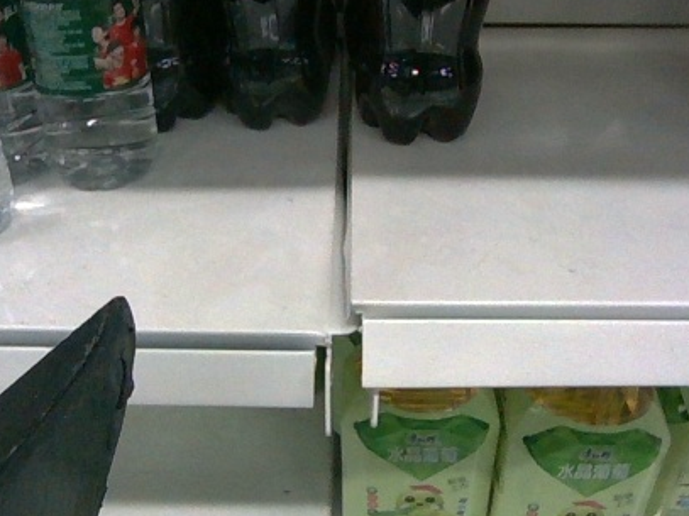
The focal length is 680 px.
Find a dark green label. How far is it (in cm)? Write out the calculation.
Position in the image: (88, 46)
Opposite edges: (31, 48), (144, 39)
Apparent size = √((144 − 31)² + (48 − 39)²) = 113 px
Physical size ≈ 5.7 cm
Distance = focal length × physical size ÷ apparent size = 680 × 5.7 ÷ 113 = 34.3 cm
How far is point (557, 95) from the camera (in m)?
0.49
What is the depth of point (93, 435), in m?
0.09
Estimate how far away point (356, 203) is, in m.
0.37
